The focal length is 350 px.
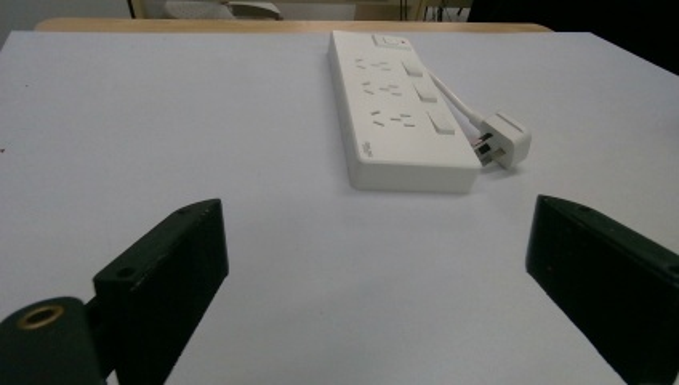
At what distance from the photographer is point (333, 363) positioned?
15.3 centimetres

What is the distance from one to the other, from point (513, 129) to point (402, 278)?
0.146 meters

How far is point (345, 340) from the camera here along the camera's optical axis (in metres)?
0.161

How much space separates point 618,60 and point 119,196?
2.198 ft

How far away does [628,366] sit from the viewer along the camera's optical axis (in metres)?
0.069

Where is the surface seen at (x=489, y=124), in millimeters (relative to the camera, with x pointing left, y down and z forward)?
(-113, -52, 262)

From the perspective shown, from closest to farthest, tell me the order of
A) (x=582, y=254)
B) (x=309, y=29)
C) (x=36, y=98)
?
(x=582, y=254) < (x=36, y=98) < (x=309, y=29)

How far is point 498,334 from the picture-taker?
0.174 m

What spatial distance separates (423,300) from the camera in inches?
7.15

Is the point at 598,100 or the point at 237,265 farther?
the point at 598,100

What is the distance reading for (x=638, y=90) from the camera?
0.445 meters

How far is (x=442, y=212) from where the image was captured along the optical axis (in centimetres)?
23.1

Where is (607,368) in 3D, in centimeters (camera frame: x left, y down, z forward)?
(-13.2, 8.6, 17.0)

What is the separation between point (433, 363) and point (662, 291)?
0.377ft

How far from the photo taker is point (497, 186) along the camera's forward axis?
259mm

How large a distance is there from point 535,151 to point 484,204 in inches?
4.00

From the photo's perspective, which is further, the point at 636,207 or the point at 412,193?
the point at 636,207

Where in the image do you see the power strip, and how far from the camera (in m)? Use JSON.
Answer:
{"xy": [401, 113], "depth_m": 0.264}
